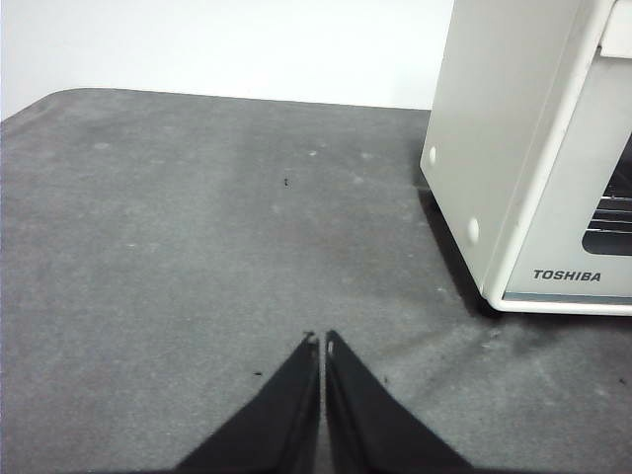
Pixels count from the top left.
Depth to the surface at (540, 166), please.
22.4 cm
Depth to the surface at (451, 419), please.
23.7 cm
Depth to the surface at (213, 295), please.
30.6 cm
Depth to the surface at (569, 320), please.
30.9 cm
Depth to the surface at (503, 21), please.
26.6 cm
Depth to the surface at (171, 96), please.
66.1 cm
